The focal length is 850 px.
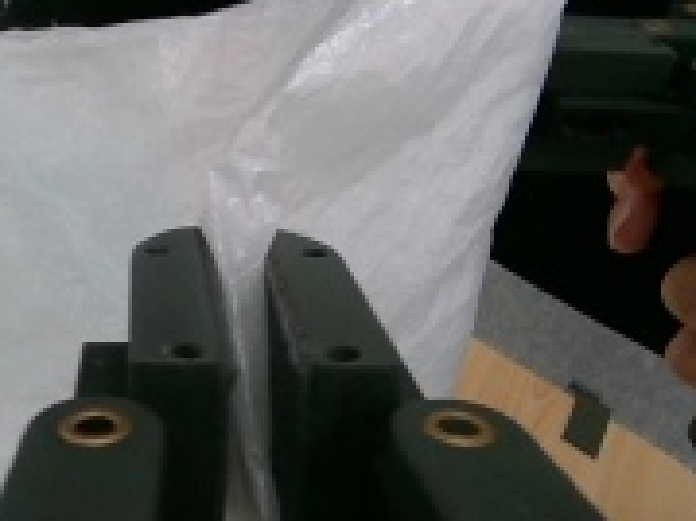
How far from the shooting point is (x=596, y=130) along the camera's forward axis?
0.549 feet

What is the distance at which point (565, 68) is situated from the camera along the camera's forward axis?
0.162 metres

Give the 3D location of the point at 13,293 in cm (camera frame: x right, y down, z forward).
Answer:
(-6.3, 0.6, 15.0)

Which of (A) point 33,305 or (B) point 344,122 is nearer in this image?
(B) point 344,122

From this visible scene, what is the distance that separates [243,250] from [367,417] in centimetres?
3.8

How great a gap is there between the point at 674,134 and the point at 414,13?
0.188 feet

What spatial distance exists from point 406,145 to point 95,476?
0.082 metres

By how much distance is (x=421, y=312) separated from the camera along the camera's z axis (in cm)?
12.8

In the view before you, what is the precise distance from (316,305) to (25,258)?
82mm

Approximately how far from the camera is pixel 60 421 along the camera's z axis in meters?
0.069

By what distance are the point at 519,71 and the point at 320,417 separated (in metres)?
0.080

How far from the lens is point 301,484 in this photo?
80mm

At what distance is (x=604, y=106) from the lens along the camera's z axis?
0.539 feet

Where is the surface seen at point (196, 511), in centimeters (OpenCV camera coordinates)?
(-1.5, 2.4, 7.9)

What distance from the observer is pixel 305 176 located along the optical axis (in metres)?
0.124

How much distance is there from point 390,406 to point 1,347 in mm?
95

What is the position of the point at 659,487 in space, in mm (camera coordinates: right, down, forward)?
(158, 119, 468)

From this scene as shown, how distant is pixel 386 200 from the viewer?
128 mm

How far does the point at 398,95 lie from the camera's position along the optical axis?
0.437 ft
